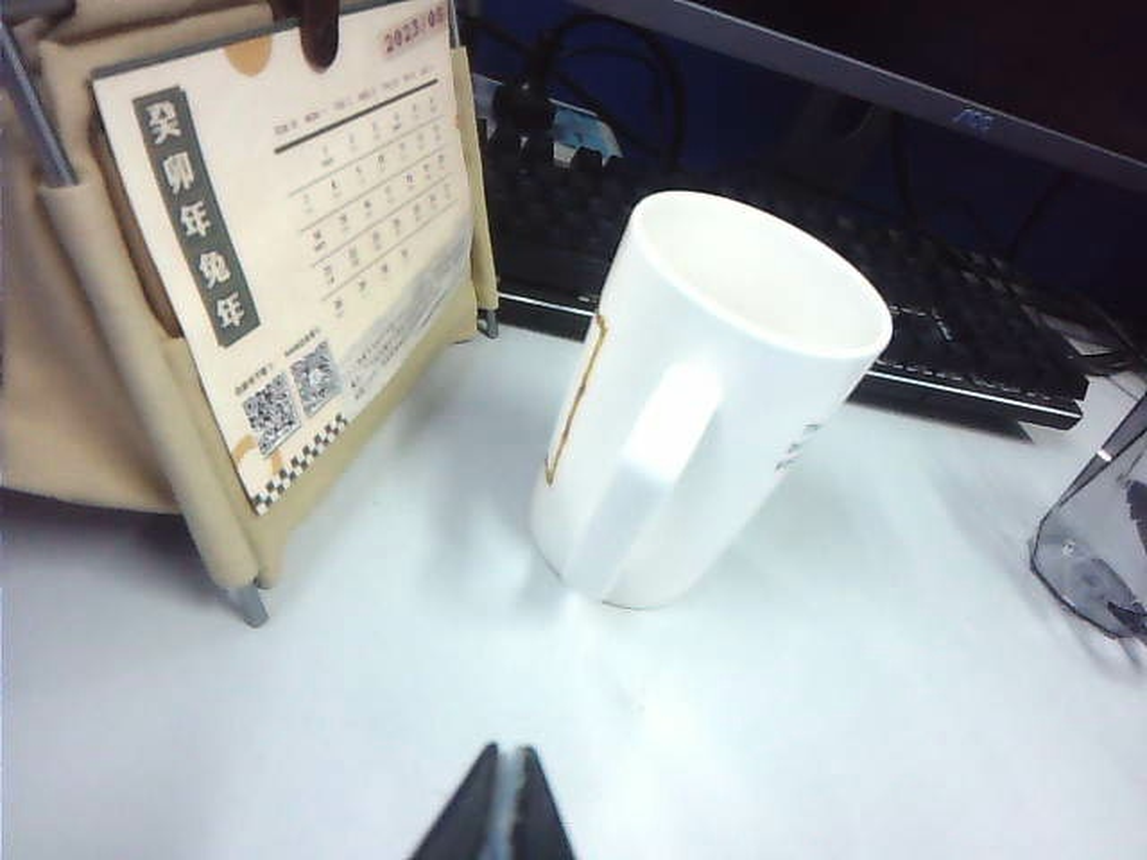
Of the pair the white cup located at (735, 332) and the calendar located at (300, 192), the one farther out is the calendar.
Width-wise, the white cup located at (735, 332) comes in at 2.6 in.
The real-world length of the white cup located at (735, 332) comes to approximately 5.4 in.
